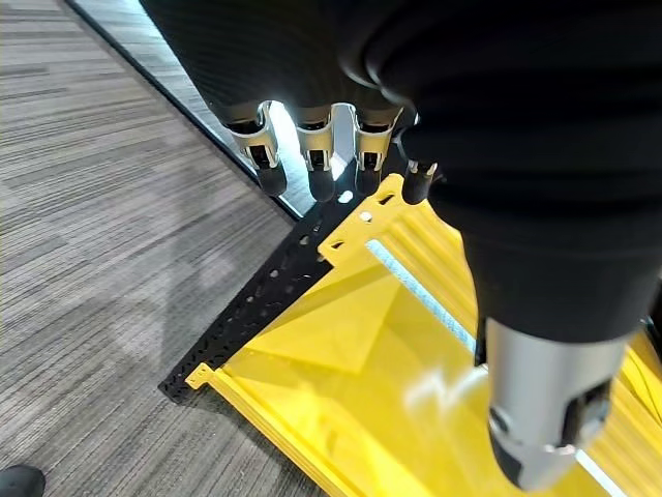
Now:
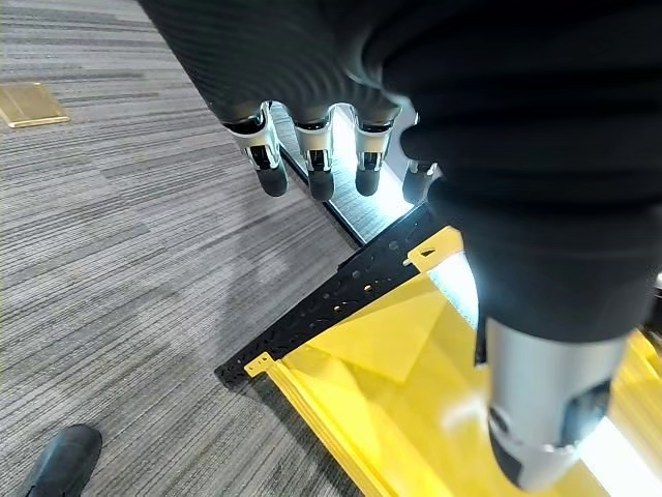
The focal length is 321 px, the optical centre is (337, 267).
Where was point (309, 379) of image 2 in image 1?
[255, 384]
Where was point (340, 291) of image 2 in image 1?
[263, 293]
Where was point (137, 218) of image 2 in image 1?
[51, 230]
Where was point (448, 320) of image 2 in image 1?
[403, 303]
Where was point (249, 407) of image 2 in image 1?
[202, 419]
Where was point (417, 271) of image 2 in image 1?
[330, 265]
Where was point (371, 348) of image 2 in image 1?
[322, 342]
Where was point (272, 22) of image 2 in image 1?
on the gripper
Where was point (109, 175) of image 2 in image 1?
[13, 185]
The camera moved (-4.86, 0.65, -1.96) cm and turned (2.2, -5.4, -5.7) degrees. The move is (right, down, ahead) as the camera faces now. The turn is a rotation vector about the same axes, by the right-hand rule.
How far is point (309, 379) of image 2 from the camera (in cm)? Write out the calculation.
Match in image 1: (255, 384)
Lens distortion: small
Without the rotation = (255, 384) rotated by (-2.2, 5.4, 5.7) degrees = (274, 388)
Parallax in x = 274 − 309 = -35 px
Pixels from centre = 274 − 337 = -63 px
Depth = (focal length × move right − pixels from centre × move ahead) / parallax = (321 × (-4.86) − (-63) × (-1.96)) / (-35) = (-1560.06 − 123.48) / (-35) = -1683.54 / (-35) = 48.1 cm
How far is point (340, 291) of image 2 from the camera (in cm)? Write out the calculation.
Match in image 1: (263, 293)
Lens distortion: small
Without the rotation = (263, 293) rotated by (-2.2, 5.4, 5.7) degrees = (291, 299)
Parallax in x = 291 − 340 = -49 px
Pixels from centre = 291 − 337 = -46 px
Depth = (focal length × move right − pixels from centre × move ahead) / parallax = (321 × (-4.86) − (-46) × (-1.96)) / (-49) = (-1560.06 − 90.16) / (-49) = -1650.22 / (-49) = 33.7 cm
